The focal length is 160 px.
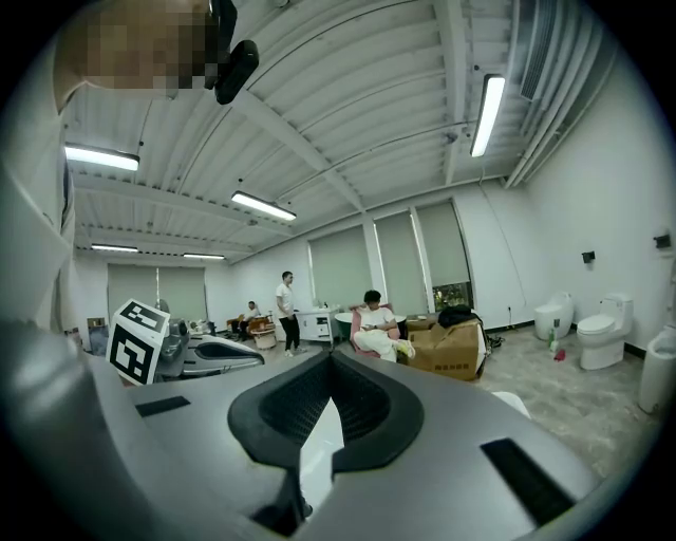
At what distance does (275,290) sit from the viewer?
431.8cm

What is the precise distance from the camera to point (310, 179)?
6.138 ft

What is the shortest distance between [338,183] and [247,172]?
49.10 inches

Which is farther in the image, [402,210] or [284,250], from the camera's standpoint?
[284,250]

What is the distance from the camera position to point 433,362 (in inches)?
53.54

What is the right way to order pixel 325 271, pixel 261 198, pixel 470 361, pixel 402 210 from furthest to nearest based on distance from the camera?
pixel 325 271, pixel 402 210, pixel 261 198, pixel 470 361

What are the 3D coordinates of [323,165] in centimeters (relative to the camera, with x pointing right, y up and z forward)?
(-15.4, 134.7, 178.2)

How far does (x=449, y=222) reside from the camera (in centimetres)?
250.1

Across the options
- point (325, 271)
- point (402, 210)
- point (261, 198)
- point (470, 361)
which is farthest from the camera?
point (325, 271)

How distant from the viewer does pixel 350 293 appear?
3.352m

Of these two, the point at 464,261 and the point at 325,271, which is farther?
the point at 325,271

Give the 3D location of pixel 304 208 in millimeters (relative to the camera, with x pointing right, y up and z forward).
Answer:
(-618, 1259, 2990)

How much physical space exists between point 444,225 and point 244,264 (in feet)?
18.948

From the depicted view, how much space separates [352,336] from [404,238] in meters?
2.079

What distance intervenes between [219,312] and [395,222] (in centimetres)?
602.5

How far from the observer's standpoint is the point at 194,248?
11.149 feet

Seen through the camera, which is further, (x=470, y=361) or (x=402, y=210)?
(x=402, y=210)

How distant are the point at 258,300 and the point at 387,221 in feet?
14.058

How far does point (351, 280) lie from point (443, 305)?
6.138 feet

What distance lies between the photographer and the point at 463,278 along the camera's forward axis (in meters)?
2.409

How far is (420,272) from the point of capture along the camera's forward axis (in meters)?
2.745

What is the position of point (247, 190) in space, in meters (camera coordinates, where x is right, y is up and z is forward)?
(-1.347, 1.249, 2.098)

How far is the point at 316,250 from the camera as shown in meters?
3.805
